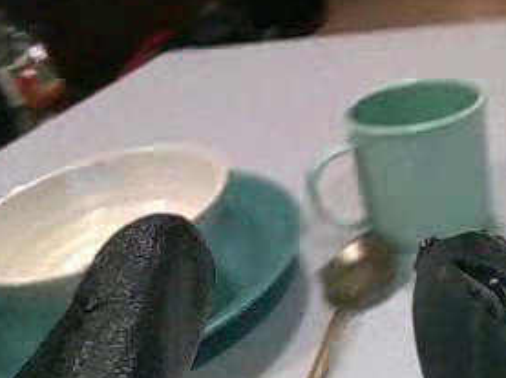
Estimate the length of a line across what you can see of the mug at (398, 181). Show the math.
True size ≈ 10.3 cm
Edge pixels: (392, 86), (403, 248)
Size in pixels = sqrt((403 - 392)^2 + (248 - 86)^2) = 162 px
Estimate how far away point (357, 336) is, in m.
0.39
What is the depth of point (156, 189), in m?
0.47
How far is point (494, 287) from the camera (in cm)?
7.7
